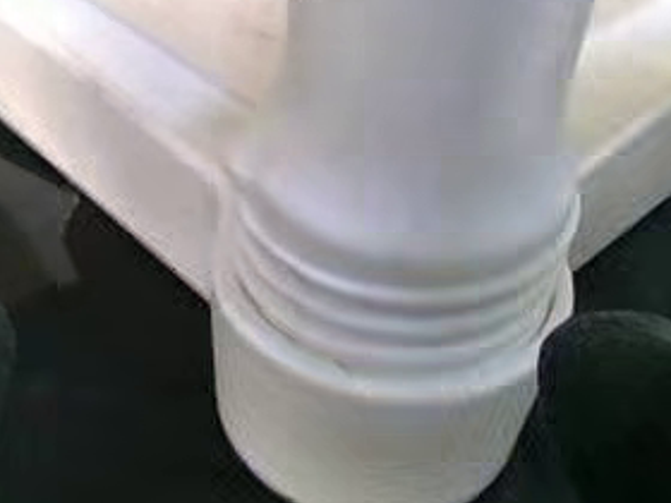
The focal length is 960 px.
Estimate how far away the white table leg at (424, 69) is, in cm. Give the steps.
True size ≈ 3.2 cm
Endpoints: (285, 54), (566, 85)
Size in pixels = √((566 − 285)² + (85 − 54)²) = 283 px
Depth = focal length × true size / size in pixels = 960 × 3.2 / 283 = 10.9 cm
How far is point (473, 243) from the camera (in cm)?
11.0
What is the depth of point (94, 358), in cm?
16.6
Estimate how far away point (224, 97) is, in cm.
17.1
